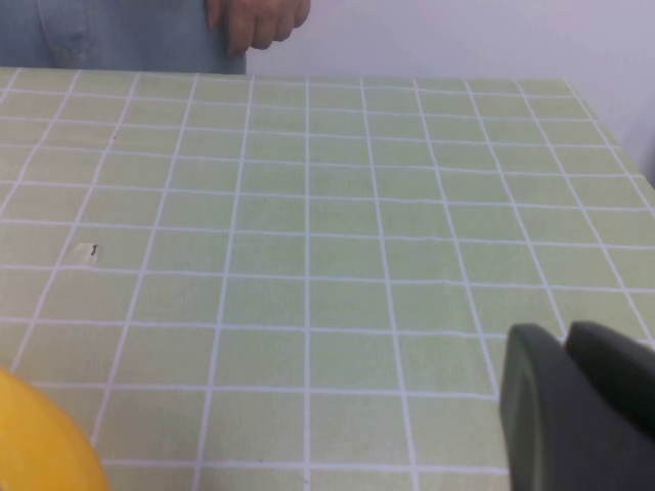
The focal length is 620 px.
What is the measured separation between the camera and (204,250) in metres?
0.417

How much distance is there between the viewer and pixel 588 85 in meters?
0.844

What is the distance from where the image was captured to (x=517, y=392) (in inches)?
4.30

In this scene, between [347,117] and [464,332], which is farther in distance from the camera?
[347,117]

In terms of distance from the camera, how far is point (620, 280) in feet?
1.404

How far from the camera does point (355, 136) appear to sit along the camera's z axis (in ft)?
1.836

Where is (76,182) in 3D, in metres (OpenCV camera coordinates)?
(-0.186, -0.057, 0.467)

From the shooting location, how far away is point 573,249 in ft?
1.486

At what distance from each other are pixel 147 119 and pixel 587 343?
50.9 centimetres

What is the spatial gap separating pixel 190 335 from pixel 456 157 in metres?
0.301

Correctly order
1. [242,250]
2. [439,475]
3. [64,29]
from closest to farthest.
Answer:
[439,475], [242,250], [64,29]

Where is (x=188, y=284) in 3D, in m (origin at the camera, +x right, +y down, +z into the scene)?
(-0.086, 0.016, 0.389)

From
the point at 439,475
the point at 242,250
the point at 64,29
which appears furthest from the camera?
the point at 64,29

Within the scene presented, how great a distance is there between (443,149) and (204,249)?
248mm

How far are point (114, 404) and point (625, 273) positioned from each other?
13.49 inches

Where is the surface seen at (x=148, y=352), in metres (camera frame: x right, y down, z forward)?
(-0.098, 0.052, 0.344)

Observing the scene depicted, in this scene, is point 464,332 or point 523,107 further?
point 523,107

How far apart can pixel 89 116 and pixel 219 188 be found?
0.525 feet

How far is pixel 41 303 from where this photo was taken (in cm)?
36.7

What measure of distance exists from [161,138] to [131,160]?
1.63 inches

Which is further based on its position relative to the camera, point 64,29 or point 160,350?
point 64,29

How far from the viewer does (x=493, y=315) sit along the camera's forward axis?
39.1 centimetres

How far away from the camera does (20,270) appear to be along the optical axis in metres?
0.388
